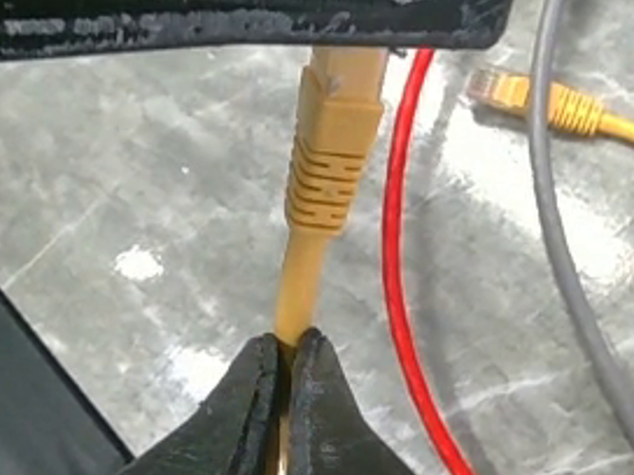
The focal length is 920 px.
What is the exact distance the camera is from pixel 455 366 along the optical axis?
0.290 metres

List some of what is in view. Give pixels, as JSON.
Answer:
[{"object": "grey cable", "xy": [560, 240]}]

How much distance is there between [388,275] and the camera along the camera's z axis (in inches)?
10.87

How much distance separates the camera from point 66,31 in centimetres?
8.2

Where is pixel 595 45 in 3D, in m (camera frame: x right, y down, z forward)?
(0.092, -0.063, 0.302)

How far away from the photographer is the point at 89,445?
0.315m

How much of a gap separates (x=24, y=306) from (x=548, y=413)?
0.189 meters

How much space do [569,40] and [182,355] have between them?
16.8 cm

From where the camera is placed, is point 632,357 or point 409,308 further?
point 409,308

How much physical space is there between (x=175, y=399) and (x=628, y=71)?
0.607 ft

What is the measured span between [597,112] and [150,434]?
0.181 metres

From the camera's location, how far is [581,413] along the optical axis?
10.88 inches

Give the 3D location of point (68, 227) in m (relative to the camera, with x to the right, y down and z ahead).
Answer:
(-0.092, -0.004, 0.339)

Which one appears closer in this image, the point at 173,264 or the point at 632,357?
the point at 632,357

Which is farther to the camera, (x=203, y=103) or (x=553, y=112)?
(x=203, y=103)

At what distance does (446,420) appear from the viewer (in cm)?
28.6

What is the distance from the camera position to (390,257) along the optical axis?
10.92 inches

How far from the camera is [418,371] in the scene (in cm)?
27.2
